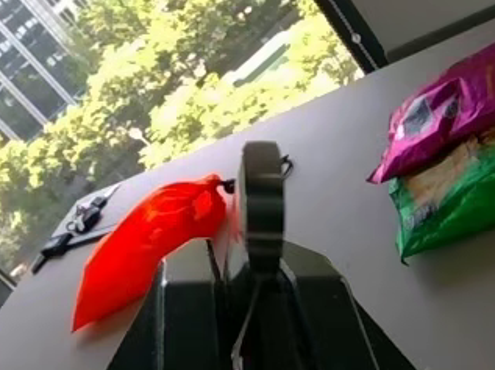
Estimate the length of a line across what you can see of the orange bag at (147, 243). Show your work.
Real span ≈ 20.3 cm
Edges: (75, 306), (221, 180)
Apparent span = √((221 - 75)² + (306 - 180)²) = 193 px
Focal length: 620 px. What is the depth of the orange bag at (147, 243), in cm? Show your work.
Distance = focal length × real span / apparent span = 620 × 20.3 / 193 = 65.2 cm
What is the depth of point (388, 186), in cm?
49.2
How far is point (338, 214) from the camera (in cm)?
50.8
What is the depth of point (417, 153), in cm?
42.8
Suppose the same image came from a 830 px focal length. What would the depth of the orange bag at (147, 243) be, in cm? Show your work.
Distance = focal length × real span / apparent span = 830 × 20.3 / 193 = 87.3 cm
